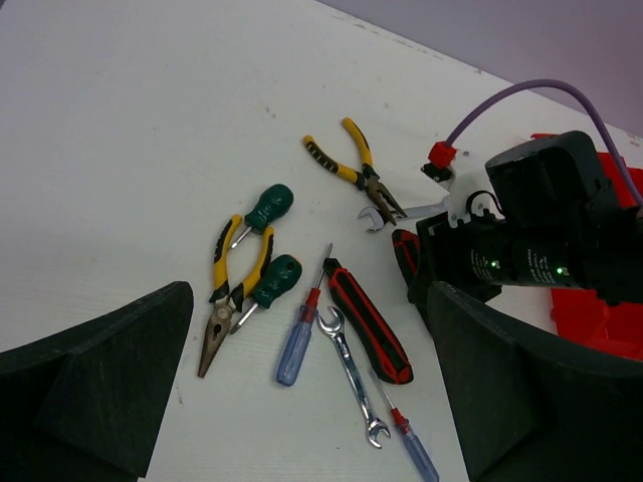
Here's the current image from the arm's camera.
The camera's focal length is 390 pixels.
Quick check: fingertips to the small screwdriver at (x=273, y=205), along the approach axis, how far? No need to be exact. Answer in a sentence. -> The along-axis distance from the fingertips to the small screwdriver at (x=273, y=205) works out to 21 centimetres.
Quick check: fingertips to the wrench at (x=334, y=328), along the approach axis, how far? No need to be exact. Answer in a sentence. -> The along-axis distance from the fingertips to the wrench at (x=334, y=328) works out to 11 centimetres.
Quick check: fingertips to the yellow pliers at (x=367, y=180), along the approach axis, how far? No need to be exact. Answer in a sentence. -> The along-axis distance from the fingertips to the yellow pliers at (x=367, y=180) works out to 29 centimetres.
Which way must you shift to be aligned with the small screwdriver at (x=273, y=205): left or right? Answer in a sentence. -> From the hand's current position, the small screwdriver at (x=273, y=205) is to the left.
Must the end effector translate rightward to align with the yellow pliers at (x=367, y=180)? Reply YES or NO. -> YES
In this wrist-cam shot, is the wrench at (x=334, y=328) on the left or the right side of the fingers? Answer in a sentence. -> The lateral correction needed for the wrench at (x=334, y=328) is to the right.
